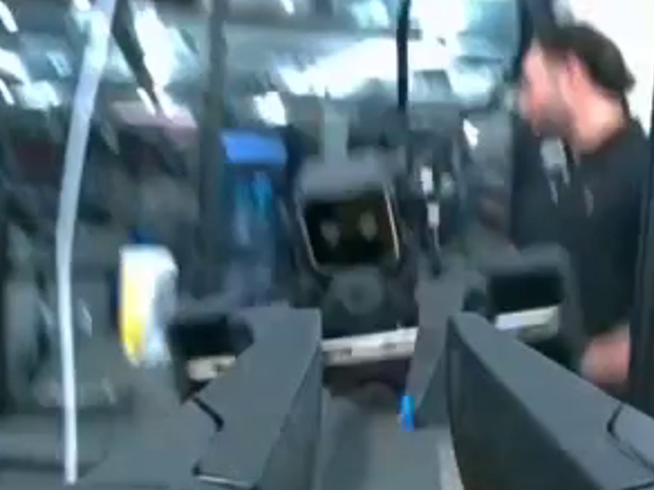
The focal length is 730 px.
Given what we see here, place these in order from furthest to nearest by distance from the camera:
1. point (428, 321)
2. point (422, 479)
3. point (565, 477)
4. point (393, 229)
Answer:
point (422, 479) → point (393, 229) → point (428, 321) → point (565, 477)

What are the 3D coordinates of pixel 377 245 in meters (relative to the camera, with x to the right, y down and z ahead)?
(0.023, 0.000, 0.340)

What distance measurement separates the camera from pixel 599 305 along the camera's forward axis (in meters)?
1.194

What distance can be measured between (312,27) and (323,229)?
286.0 cm

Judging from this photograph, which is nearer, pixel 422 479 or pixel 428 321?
pixel 428 321

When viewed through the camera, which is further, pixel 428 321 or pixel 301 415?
pixel 428 321

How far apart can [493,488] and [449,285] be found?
219 millimetres

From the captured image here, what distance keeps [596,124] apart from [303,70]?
1.980 m

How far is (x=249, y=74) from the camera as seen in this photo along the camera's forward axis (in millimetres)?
3048

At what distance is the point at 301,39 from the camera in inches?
120.16

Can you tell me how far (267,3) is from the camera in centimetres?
301.2

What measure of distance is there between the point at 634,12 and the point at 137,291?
6.910 feet

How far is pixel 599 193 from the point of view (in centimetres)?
121.5

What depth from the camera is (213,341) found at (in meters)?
0.347

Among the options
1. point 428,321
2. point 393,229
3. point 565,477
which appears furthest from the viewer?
point 393,229

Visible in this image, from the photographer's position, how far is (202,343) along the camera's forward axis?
34.6cm

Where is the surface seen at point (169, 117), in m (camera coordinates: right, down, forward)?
(-0.649, -0.524, 2.943)

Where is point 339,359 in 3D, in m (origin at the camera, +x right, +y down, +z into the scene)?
(0.005, 0.052, 0.332)

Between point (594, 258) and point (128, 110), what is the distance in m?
2.198

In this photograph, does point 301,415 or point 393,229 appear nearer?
point 301,415

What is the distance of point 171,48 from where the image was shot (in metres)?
2.933

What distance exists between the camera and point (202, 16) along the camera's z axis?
9.609 feet

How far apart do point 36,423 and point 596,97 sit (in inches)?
42.17
